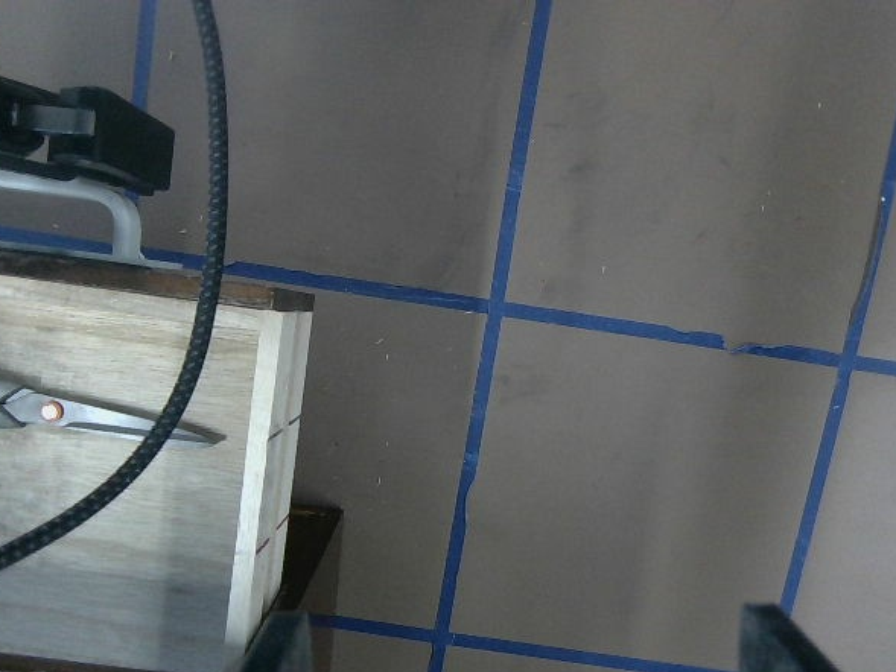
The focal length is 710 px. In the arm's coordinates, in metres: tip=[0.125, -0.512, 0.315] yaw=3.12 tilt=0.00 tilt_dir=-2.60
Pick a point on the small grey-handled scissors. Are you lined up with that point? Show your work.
Small grey-handled scissors: at (9, 403)
Where the gripper would land: (487, 406)
Gap right in the image ≈ -0.240 m
Gap up in the image ≈ 0.025 m
Image right, in the arm's axes = (cos(yaw), sin(yaw)) = (cos(3.12), sin(3.12)) = (-1.000, 0.022)
Image up, in the arm's axes = (-sin(yaw), cos(yaw)) = (-0.022, -1.000)
Move = gap right * image right + gap up * image up = -0.240 * (-1.000, 0.022) + 0.025 * (-0.022, -1.000) = (0.239, -0.030) m
New position = tip + move = (0.125, -0.512) + (0.239, -0.030) = (0.364, -0.542) m
Distance to move = sqrt(0.239^2 + (-0.030)^2) = 0.241 m
Lined up (within 0.02 m)? 0.241 >= 0.02, so no
